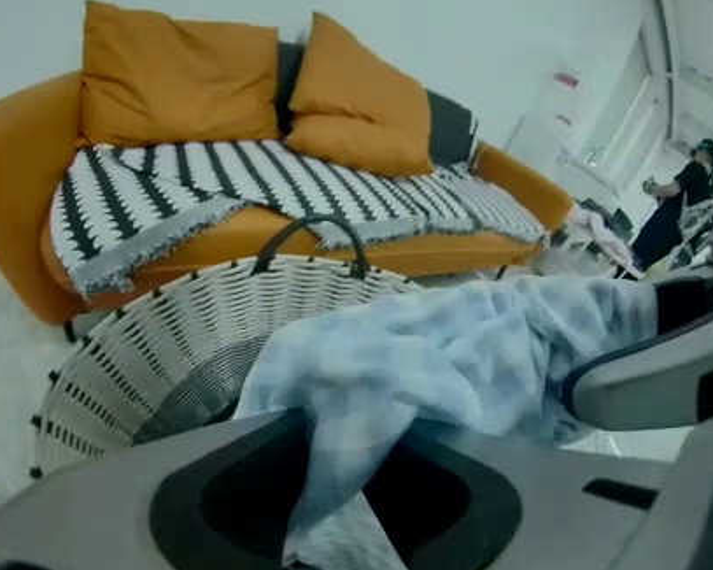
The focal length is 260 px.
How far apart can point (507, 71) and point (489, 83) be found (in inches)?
5.81

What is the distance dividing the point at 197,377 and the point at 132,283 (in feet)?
0.625

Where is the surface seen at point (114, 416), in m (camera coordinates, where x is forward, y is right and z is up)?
(0.181, -0.229, -0.131)

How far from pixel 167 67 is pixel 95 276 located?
46.2cm

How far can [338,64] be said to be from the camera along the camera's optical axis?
0.592 m

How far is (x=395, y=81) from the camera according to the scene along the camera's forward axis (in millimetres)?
721

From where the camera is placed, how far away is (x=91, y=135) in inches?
12.74

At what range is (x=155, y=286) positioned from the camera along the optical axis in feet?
1.171

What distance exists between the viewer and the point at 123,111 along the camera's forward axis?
34.6 cm

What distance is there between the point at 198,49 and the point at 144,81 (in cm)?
14.9

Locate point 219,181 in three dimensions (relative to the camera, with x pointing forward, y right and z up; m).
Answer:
(0.398, -0.230, 0.178)

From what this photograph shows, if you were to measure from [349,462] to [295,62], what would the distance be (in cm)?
93.2

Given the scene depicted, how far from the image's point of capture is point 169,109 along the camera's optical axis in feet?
1.340

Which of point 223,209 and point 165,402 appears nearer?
point 165,402

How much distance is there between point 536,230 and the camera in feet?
3.011

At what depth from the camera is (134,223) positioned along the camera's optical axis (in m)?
0.299

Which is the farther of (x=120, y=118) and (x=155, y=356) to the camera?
(x=120, y=118)

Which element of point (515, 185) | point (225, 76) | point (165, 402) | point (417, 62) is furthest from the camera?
point (515, 185)

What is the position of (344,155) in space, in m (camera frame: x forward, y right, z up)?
(0.598, -0.025, 0.311)

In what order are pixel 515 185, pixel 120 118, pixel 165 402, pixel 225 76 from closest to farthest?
pixel 165 402 → pixel 120 118 → pixel 225 76 → pixel 515 185

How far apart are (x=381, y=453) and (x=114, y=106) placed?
673 millimetres

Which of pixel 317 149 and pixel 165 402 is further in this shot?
pixel 317 149

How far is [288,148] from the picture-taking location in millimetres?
606
